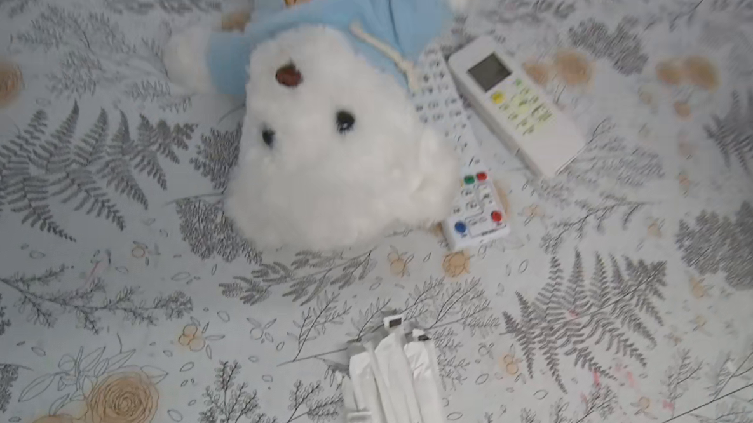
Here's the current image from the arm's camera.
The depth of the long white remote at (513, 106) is 36.1 cm.
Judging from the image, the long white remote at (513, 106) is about 12.9 cm long.
